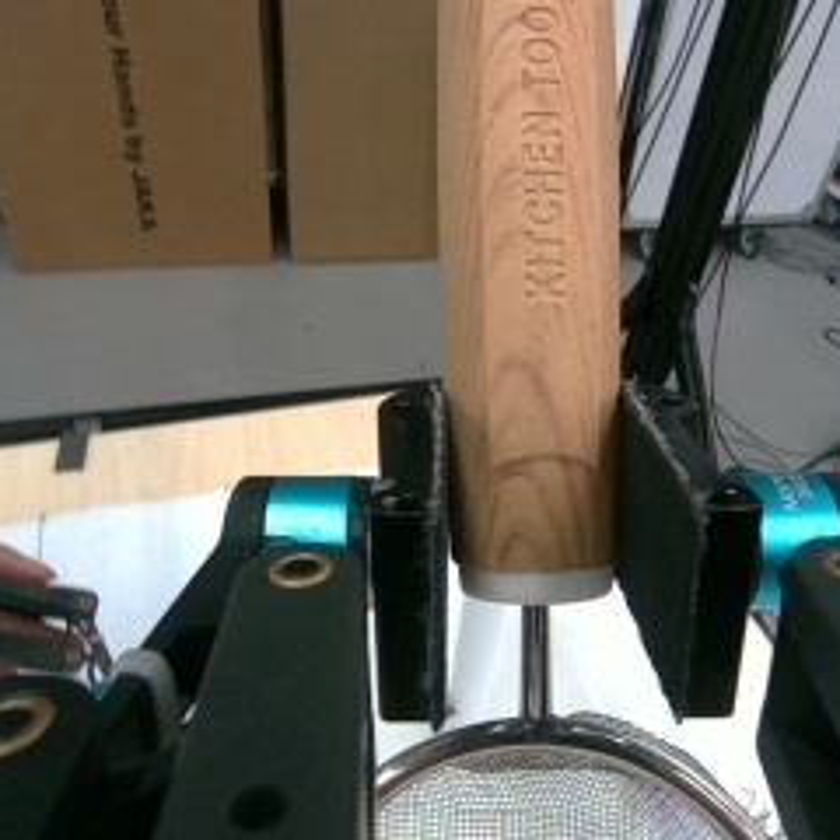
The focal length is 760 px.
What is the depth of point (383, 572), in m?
0.078
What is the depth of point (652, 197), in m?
2.073
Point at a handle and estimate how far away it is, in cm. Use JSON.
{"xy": [530, 281], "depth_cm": 9.5}
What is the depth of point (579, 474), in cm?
9.8
